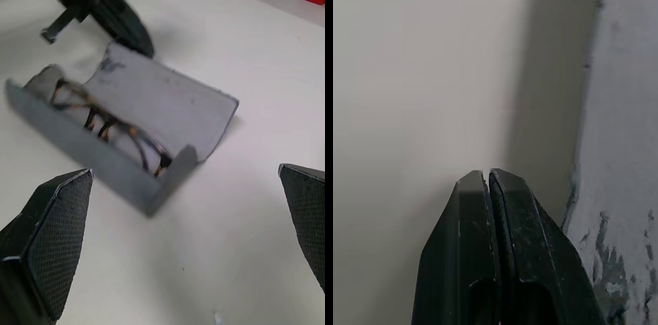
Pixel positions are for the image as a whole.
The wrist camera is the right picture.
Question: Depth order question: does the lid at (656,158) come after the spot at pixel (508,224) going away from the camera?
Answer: yes

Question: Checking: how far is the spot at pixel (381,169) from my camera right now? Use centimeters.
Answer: about 11 cm

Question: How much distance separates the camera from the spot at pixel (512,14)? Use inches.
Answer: about 5 in

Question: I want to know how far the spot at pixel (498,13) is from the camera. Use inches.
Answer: about 5 in

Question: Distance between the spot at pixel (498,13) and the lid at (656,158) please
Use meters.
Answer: about 0.08 m

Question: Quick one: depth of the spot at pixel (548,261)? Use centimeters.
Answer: about 6 cm

